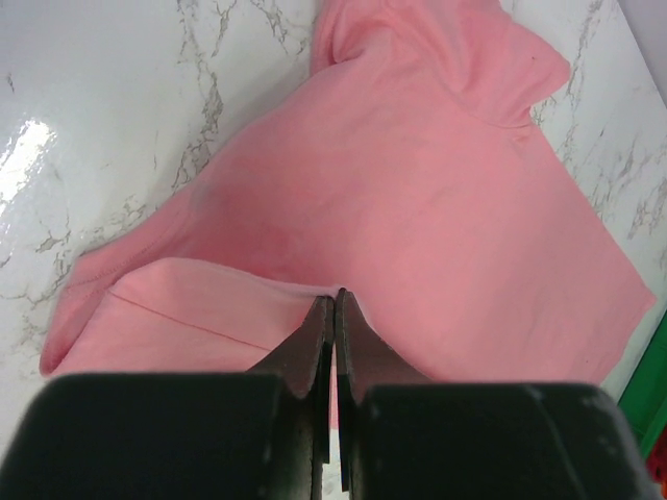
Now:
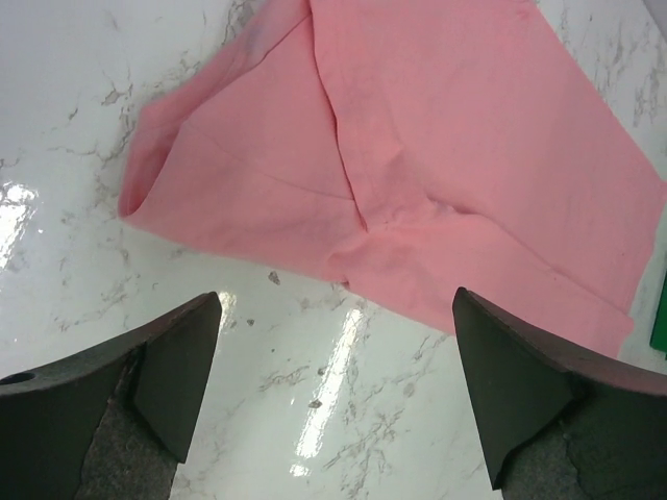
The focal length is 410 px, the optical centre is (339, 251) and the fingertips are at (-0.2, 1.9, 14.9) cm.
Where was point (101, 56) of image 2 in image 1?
[39, 206]
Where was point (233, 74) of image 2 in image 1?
[176, 229]
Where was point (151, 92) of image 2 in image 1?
[90, 237]
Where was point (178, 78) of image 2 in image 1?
[120, 222]
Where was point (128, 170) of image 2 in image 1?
[54, 323]
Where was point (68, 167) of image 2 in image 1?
out of view
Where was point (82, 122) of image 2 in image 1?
[14, 269]
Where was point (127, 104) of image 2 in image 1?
[63, 250]
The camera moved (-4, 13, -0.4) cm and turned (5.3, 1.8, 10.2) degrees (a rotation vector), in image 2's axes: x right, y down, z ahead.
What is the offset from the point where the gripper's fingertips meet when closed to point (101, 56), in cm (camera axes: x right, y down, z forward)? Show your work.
In image 1: (39, 206)
Lens distortion: small
With the camera's turn undone = (39, 206) rotated by (-5.3, -1.8, -10.2) degrees = (19, 299)
Parallax in y = 299 - 56 = 243 px
Pixels from centre = 299 - 251 = 48 px
Depth = (focal length × move down - pixels from centre × move ahead) / parallax = (410 × 13 - 48 × (-0.4)) / 243 = (5330 - (-19.2)) / 243 = 5349.2 / 243 = 22.0 cm
Right of the camera ≈ -13.0 cm
Down from the camera ≈ -10.6 cm
Offset = (right, down, depth) - fingertips = (-13.0, -10.6, 22.0) - (-0.2, 1.9, 14.9) = (-12.8, -12.5, 7.1) cm
Is that point where the fingertips would close? no
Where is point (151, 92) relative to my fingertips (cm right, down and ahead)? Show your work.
In image 1: (90, 237)
Lens distortion: small
With the camera's turn undone = (90, 237) rotated by (-5.3, -1.8, -10.2) degrees = (75, 322)
Parallax in y = 322 - 92 = 230 px
Pixels from centre = 322 - 251 = 71 px
Depth = (focal length × move down - pixels from centre × move ahead) / parallax = (410 × 13 - 71 × (-0.4)) / 230 = (5330 - (-28.4)) / 230 = 5358.4 / 230 = 23.3 cm
Right of the camera ≈ -10.8 cm
Down from the camera ≈ -9.2 cm
Offset = (right, down, depth) - fingertips = (-10.8, -9.2, 23.3) - (-0.2, 1.9, 14.9) = (-10.6, -11.1, 8.4) cm
Is that point where the fingertips would close? no
